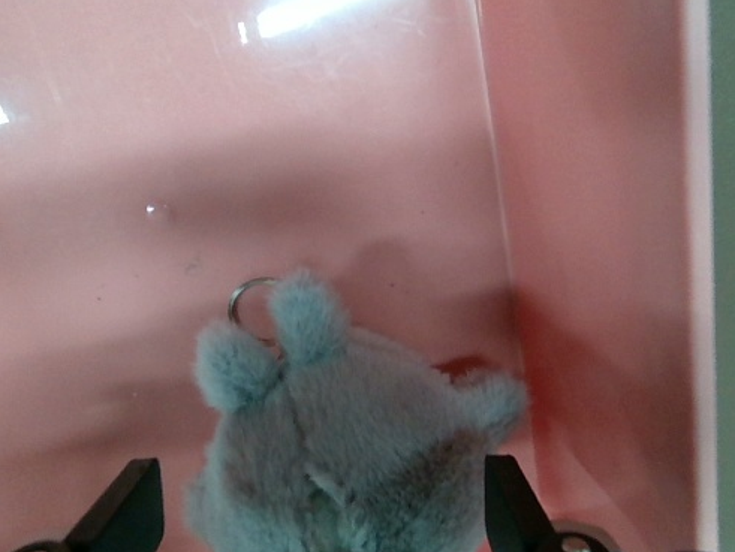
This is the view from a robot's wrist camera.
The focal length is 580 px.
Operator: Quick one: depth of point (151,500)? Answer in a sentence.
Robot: Along the camera's viewing axis, point (151,500) is 14.5 centimeters out.
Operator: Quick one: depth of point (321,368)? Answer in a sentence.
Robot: Along the camera's viewing axis, point (321,368) is 16.3 centimeters out.
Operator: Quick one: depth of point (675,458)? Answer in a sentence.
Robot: Along the camera's viewing axis, point (675,458) is 11.9 centimeters out.
